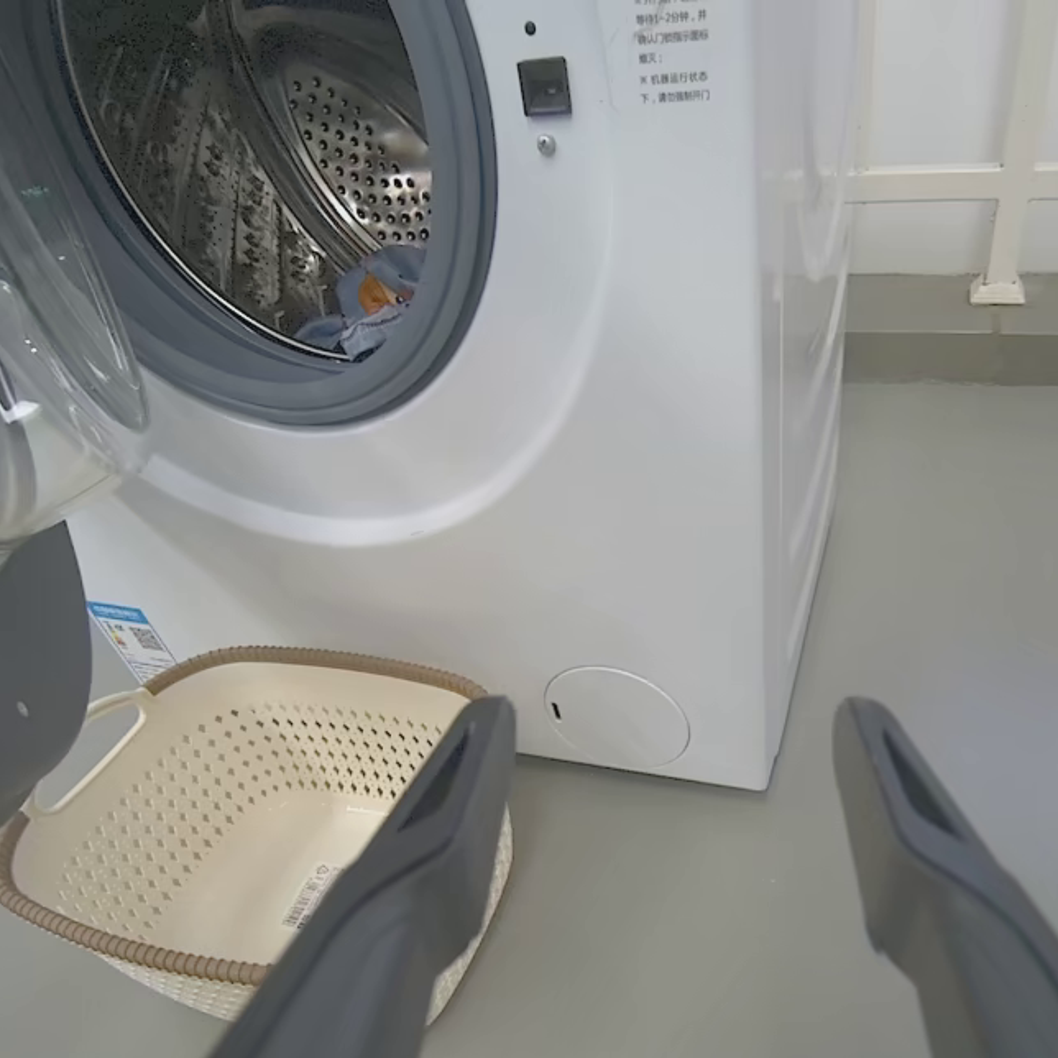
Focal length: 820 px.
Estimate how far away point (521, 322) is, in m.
0.406
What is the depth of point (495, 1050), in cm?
46.5
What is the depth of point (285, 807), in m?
0.620
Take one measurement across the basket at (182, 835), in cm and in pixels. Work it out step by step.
True size: about 22.2 cm
Edges: (94, 951), (323, 651)
Size in the image = sqrt((323 - 94)^2 + (951 - 651)^2) = 377 px
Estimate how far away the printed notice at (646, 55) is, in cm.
30.8
